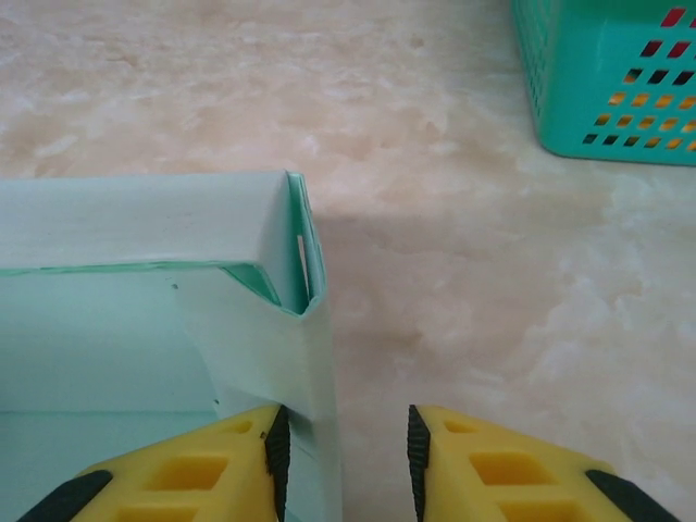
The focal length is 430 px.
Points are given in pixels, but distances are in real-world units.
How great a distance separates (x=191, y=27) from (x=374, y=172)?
0.238 meters

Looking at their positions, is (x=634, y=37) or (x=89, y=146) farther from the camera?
(x=89, y=146)

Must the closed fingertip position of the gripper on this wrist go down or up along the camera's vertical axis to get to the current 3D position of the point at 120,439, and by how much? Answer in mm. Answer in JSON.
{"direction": "down", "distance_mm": 26}

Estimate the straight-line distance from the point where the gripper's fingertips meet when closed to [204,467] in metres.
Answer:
0.033

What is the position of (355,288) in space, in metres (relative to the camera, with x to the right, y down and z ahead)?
(0.003, 0.010, 0.194)

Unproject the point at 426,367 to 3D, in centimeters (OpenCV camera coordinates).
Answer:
(3.1, 4.1, 17.1)

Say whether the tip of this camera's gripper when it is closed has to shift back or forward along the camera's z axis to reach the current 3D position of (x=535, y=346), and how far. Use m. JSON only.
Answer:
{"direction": "forward", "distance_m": 0.082}

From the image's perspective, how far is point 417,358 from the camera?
0.569ft

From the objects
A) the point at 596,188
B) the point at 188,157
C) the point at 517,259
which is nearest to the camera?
the point at 517,259

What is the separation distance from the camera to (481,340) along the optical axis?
177mm

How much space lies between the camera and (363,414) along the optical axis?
0.524 feet

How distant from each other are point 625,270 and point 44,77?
1.306 ft

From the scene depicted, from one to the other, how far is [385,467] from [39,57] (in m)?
0.390

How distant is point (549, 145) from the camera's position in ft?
0.791

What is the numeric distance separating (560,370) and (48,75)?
0.386m

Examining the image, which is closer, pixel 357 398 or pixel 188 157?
pixel 357 398

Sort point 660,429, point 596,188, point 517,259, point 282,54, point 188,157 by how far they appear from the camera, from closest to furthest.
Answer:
point 660,429, point 517,259, point 596,188, point 188,157, point 282,54

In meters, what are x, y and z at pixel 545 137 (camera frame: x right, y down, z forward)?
(0.111, -0.072, 0.240)

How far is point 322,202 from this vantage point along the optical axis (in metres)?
0.228

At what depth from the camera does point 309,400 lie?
3.56 inches

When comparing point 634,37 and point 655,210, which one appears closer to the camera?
point 634,37

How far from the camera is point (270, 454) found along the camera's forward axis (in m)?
0.076

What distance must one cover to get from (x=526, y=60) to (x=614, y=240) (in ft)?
0.463

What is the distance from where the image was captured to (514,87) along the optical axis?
0.292m

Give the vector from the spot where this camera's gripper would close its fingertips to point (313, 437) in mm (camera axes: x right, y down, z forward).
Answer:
(-9, 5, 5)

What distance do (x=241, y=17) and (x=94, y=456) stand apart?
35.7cm

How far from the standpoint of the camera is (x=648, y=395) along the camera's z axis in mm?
162
